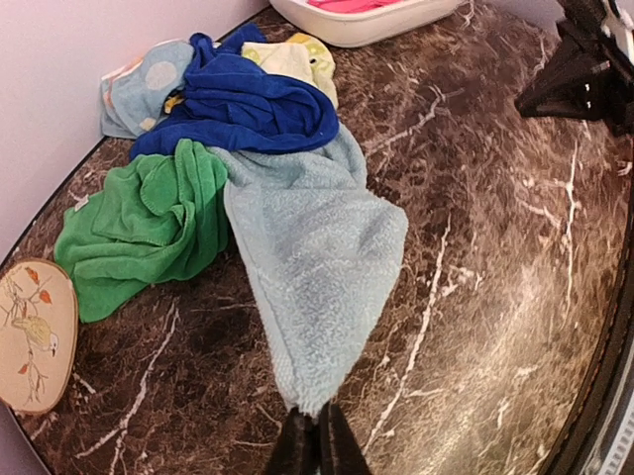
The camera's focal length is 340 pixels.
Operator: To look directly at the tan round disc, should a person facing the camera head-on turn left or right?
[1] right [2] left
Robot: 1
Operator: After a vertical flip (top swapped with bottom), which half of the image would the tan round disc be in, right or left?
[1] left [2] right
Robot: 1
